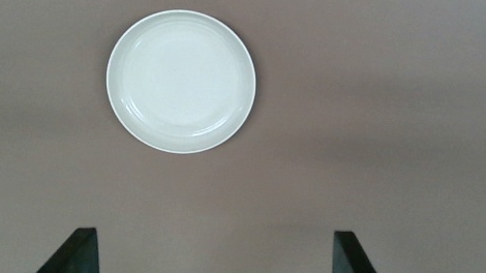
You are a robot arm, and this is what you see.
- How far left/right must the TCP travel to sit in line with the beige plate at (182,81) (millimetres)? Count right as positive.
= -73
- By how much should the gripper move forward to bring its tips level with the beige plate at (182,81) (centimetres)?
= 39.9
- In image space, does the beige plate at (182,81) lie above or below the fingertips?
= above
